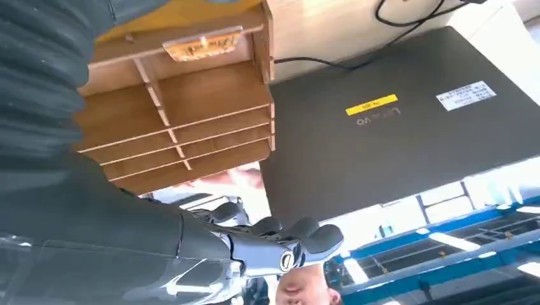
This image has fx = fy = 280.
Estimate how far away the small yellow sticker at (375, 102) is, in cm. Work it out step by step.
Physical size ≈ 7.7 cm
Opposite edges: (347, 112), (396, 96)
Size in the image = √((396 - 347)² + (112 - 96)²) = 52 px
Depth = focal length · physical size / size in the image = 280 · 7.7 / 52 = 41.5 cm
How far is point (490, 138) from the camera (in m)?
0.347
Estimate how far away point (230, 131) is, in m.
0.295
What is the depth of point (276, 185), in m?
0.385
